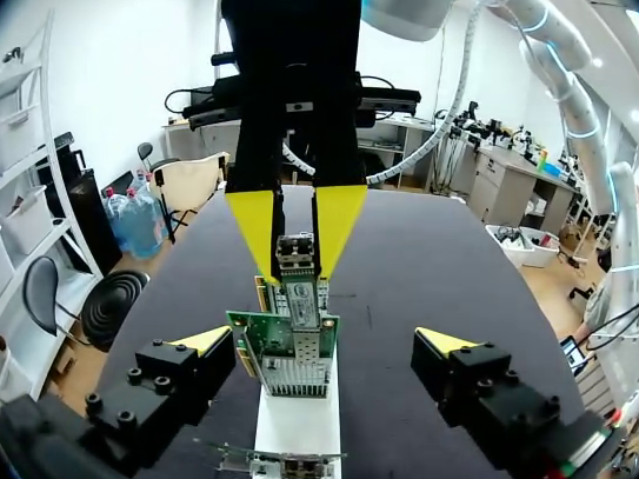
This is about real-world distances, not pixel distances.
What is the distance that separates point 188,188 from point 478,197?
2.126 m

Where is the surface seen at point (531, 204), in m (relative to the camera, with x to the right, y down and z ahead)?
(1.846, -0.312, 1.556)

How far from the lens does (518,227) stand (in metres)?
1.620

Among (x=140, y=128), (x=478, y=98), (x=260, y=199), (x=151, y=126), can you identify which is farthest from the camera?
(x=478, y=98)

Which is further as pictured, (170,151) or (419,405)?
(170,151)

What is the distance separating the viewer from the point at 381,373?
24.5 centimetres

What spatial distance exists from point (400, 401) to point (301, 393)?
112 mm

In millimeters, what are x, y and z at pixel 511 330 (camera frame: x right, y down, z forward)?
(295, 139, 277)

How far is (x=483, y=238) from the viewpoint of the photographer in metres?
0.483

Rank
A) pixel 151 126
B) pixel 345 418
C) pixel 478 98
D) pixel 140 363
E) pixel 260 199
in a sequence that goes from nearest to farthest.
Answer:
1. pixel 140 363
2. pixel 260 199
3. pixel 345 418
4. pixel 151 126
5. pixel 478 98

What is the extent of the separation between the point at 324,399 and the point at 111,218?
187.9cm

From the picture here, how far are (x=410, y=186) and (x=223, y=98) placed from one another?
2.879 m

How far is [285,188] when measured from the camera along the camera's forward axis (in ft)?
2.041

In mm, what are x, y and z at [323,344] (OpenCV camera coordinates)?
(2, 65, 143)

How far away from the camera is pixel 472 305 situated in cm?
32.5

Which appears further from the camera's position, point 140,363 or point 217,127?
point 217,127

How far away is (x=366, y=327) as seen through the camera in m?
0.298

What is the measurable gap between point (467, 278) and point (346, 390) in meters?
0.288

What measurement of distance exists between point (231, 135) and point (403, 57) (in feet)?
7.480

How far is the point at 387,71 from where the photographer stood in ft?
7.444

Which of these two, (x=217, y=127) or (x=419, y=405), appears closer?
(x=419, y=405)

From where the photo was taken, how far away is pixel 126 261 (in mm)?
1435

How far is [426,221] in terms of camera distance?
1.732 feet
